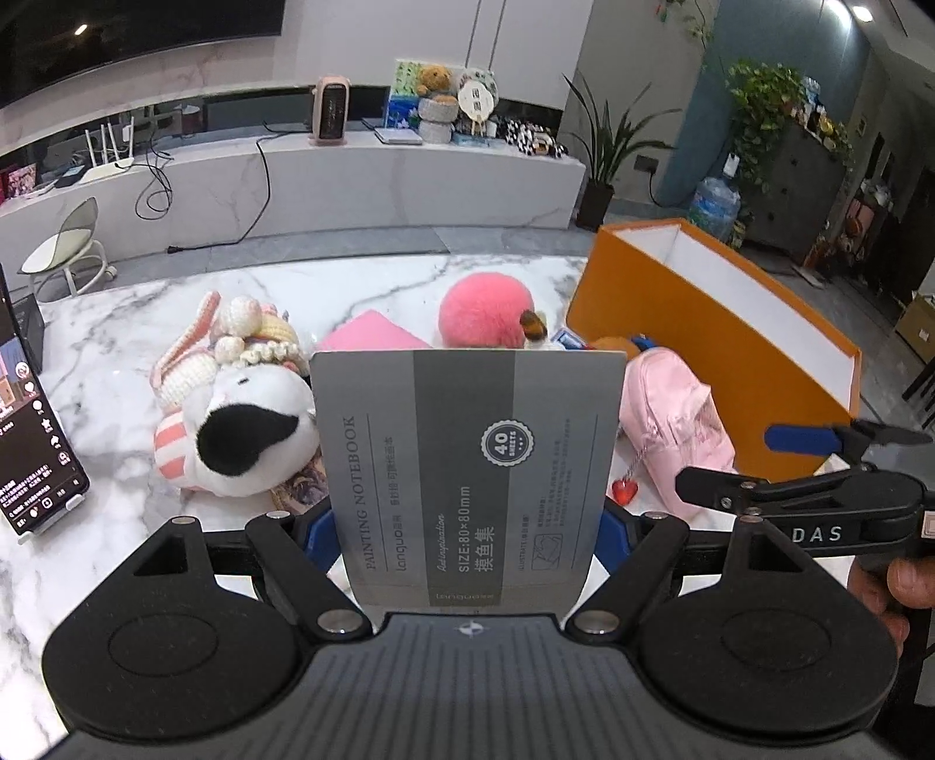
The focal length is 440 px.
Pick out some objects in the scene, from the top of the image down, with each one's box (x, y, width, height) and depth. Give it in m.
1. green potted plant: [727, 60, 79, 142]; 1.574 m
2. brown teddy bear: [416, 64, 36, 34]; 1.260 m
3. green potted plant: [565, 77, 116, 154]; 1.603 m
4. orange box: [567, 219, 294, 262]; 0.297 m
5. pink fluffy ball: [438, 272, 96, 77]; 0.346 m
6. white plush dog: [151, 292, 168, 204]; 0.189 m
7. pink pouch: [620, 348, 116, 172]; 0.288 m
8. red heart charm: [611, 479, 27, 28]; 0.299 m

